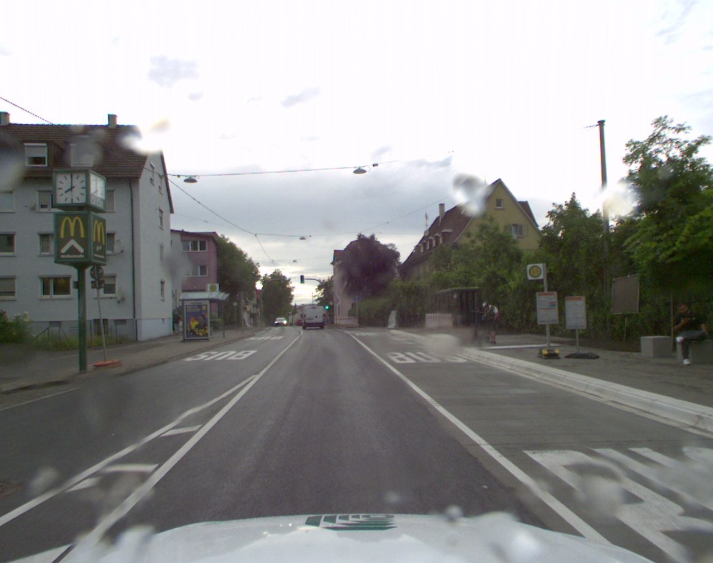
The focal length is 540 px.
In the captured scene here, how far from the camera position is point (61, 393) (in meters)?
11.4

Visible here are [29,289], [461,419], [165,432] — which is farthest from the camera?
[29,289]

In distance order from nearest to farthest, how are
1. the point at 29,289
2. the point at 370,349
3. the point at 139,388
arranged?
the point at 139,388
the point at 370,349
the point at 29,289

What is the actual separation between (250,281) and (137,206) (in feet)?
106

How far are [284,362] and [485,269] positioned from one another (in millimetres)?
25476

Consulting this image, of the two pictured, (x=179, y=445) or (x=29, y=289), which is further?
(x=29, y=289)

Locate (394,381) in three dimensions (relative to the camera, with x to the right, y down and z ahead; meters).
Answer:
(0.81, 2.18, 11.92)

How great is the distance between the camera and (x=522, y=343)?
1986 centimetres

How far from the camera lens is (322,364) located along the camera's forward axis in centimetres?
1568

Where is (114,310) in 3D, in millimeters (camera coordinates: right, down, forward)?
(-14906, 1820, 32838)

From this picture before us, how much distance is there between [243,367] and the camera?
51.3 feet

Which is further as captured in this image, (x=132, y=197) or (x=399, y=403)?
(x=132, y=197)

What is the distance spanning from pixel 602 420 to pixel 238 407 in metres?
5.56

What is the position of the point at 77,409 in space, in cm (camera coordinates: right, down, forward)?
(-488, 221, 922)

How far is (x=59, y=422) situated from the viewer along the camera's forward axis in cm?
807

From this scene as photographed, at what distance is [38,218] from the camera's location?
3254 centimetres

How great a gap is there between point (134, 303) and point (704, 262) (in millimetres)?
29381

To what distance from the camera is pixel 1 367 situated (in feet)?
56.6

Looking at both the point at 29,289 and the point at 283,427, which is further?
the point at 29,289

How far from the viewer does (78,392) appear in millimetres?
11313

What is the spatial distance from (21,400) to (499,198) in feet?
161

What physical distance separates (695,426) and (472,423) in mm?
2812

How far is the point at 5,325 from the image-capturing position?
1012 inches
